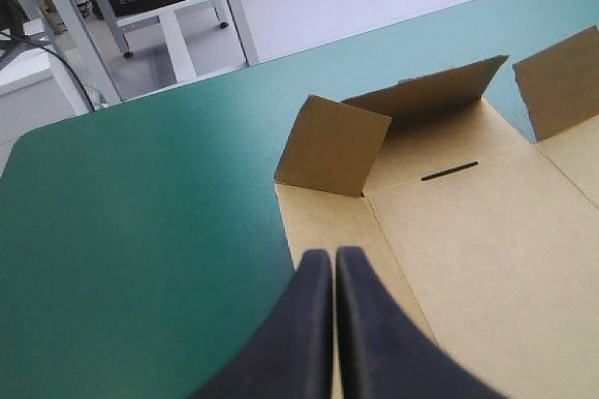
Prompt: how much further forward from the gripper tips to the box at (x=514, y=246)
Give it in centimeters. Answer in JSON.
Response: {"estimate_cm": 26.6}

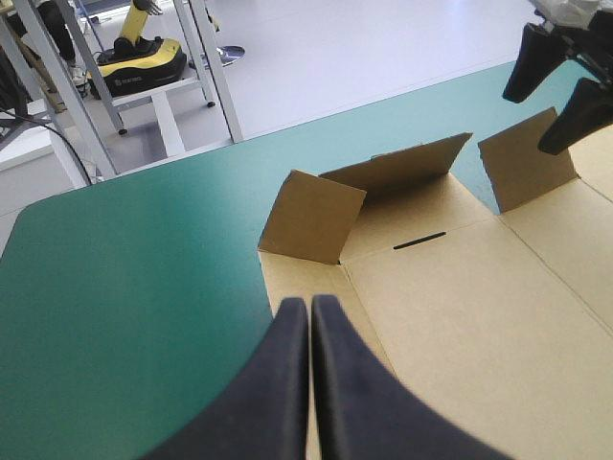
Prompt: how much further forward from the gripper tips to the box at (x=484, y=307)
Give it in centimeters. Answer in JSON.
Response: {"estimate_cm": 26.5}

